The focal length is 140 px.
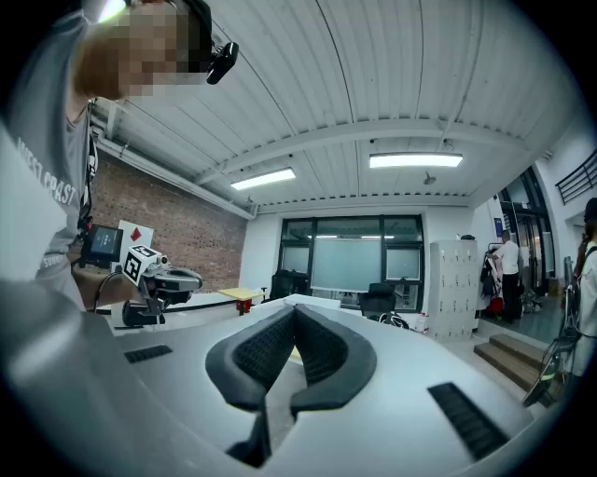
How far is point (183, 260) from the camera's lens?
2.502 metres

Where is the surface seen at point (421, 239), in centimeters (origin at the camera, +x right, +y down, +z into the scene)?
(284.6, 9.1, 261.4)

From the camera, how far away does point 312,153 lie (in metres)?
1.926

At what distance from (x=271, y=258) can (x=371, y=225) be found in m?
2.709

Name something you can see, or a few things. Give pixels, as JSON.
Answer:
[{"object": "ribbed white ceiling", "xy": [374, 85]}]

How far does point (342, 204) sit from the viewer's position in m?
3.159

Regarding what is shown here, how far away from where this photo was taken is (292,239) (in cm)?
395.0

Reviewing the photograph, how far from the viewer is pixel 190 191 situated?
2.440m

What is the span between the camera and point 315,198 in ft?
11.207

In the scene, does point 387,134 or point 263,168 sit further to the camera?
point 263,168

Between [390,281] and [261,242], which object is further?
[261,242]

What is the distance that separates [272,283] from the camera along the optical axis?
3.283 meters

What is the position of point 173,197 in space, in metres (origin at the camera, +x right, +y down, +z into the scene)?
(-2.532, -0.776, 2.263)

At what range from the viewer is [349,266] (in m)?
3.210

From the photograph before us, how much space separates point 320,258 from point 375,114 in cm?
308.1

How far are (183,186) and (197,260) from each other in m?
1.638

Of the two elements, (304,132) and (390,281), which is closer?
(304,132)

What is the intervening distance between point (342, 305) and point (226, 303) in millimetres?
3090
